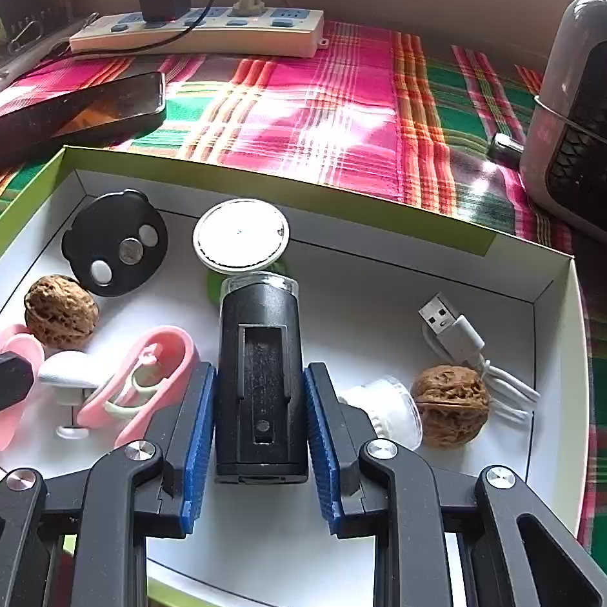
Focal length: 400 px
To check whether a tray fits between them, you run a ruler from the black tube-shaped gadget toward the pink clip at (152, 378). Which way in the picture does it point, right or left?
Left.

If the pink clip were nudged toward the picture's centre line, which way would it travel, right or left?
Right.

Cutting a taut straight cable from the camera to each object, which object, the pink clip or the white power strip, gets the shorter cable?
The pink clip.

If a torch held at the camera lights two identical objects, which ends up lit more weakly, the white power strip or the pink clip?
The white power strip.

